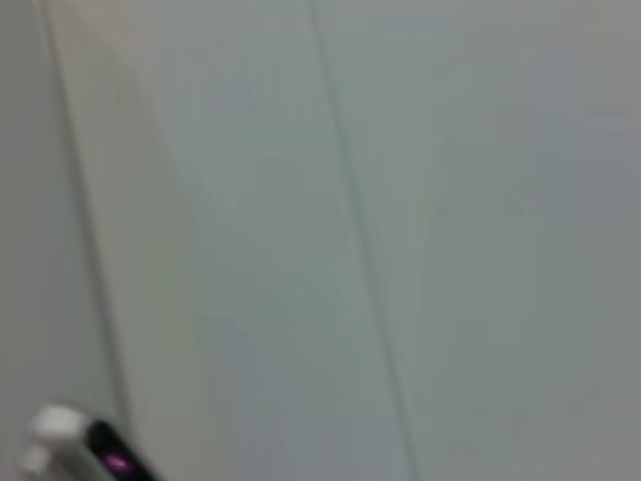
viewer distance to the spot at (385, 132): 72.3 centimeters
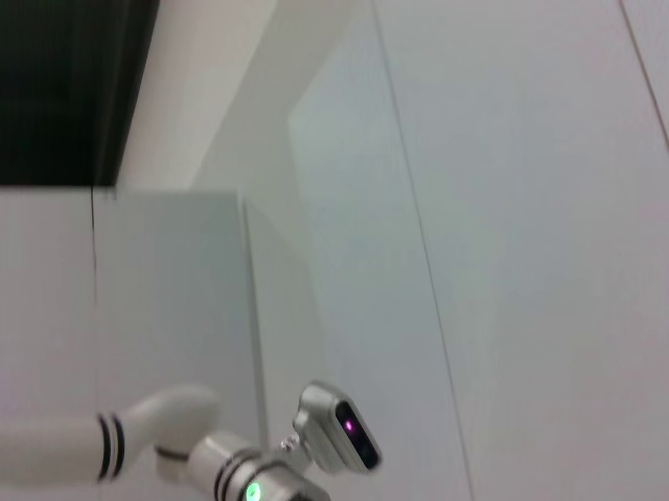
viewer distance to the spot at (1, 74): 367.5 centimeters
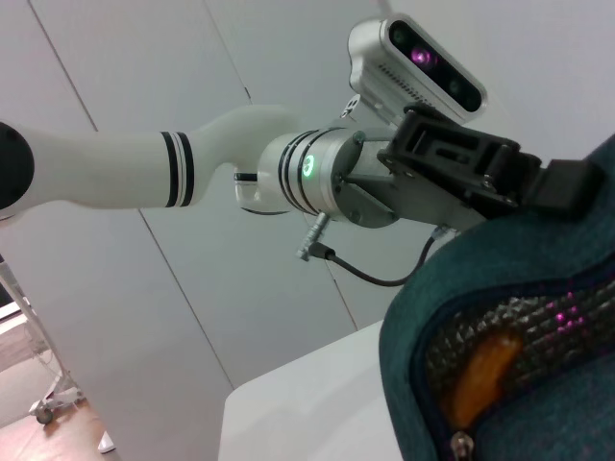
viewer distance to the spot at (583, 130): 73.5 centimeters
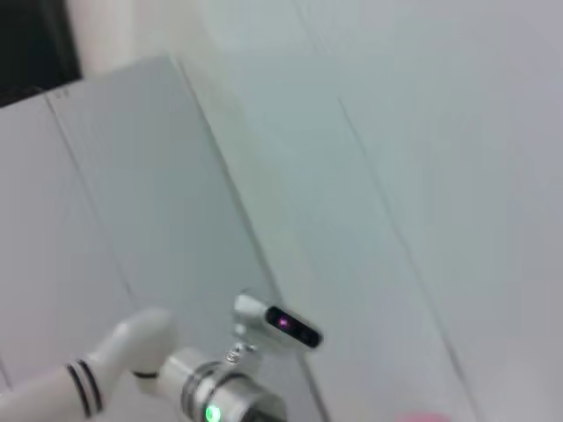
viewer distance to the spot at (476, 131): 52.7 centimeters
